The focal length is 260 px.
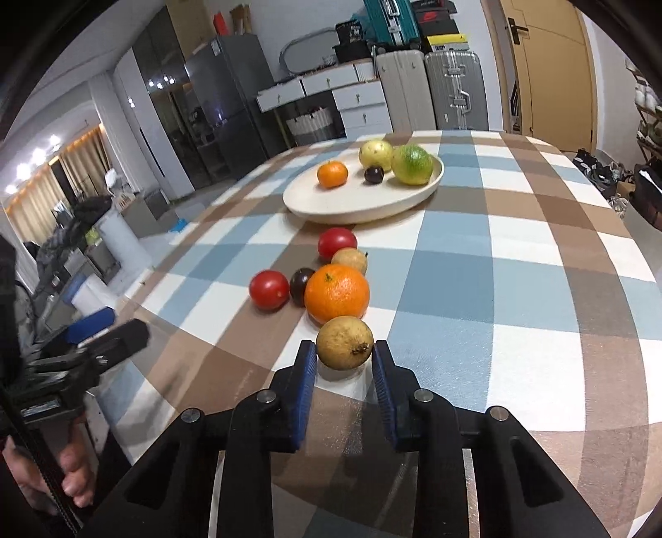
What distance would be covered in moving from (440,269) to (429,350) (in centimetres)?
7.0

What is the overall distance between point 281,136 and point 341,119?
715 millimetres

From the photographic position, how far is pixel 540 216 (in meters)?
0.194

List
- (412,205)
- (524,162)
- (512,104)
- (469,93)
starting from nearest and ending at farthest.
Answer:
(412,205) → (524,162) → (469,93) → (512,104)

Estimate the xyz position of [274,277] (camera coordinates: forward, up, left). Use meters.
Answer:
(0.186, 0.007, 0.052)

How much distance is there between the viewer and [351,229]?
25.1cm

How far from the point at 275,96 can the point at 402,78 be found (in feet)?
3.080

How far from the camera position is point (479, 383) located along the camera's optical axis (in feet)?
0.386

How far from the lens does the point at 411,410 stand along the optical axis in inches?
2.99

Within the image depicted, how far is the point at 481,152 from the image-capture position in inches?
13.19

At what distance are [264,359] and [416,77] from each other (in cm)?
173.7

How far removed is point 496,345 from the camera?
0.129 metres

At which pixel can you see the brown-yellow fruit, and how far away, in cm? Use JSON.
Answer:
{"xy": [344, 347], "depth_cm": 11.9}

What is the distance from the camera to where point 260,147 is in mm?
1856

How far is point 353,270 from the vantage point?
0.162 m

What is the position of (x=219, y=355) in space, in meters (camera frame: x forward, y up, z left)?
(0.179, -0.054, 0.098)

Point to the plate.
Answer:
[352,202]

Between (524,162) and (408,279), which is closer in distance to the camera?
(408,279)

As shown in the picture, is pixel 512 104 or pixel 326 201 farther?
pixel 512 104
